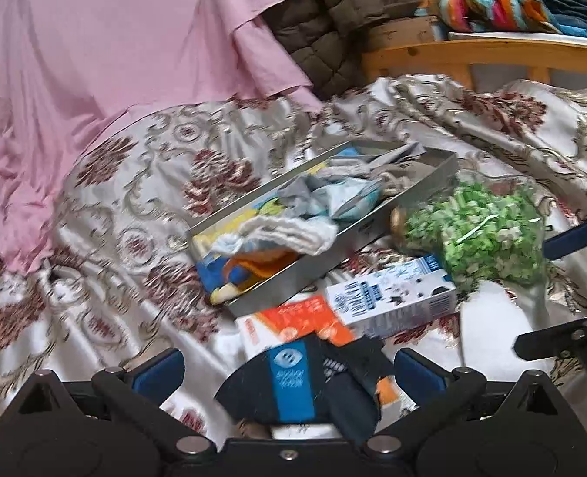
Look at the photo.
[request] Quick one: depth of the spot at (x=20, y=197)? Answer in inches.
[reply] Roughly 26.8in.
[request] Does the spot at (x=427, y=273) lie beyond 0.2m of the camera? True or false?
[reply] True.
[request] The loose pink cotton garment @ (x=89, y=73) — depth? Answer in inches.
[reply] Roughly 30.8in.
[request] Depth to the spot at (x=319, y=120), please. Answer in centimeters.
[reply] Roughly 79.1cm.
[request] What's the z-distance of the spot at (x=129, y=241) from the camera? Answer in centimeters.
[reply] Roughly 50.0cm.
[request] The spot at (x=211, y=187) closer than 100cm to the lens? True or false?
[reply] True.
